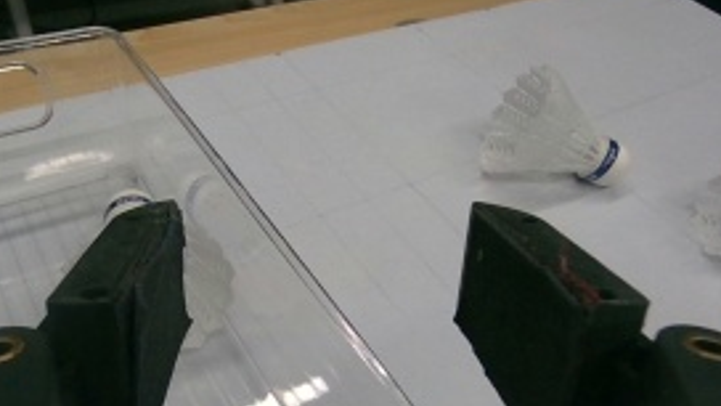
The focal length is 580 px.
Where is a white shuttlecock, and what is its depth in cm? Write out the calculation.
Location: (542, 139)
Edges: (552, 171), (563, 81)
Apparent span = √((563 - 552)² + (171 - 81)²) = 91 px
True span ≈ 4.8 cm
Depth = focal length × true span / apparent span = 580 × 4.8 / 91 = 30.6 cm
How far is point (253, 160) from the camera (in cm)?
32.4
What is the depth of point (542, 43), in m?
0.447
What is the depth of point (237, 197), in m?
0.194
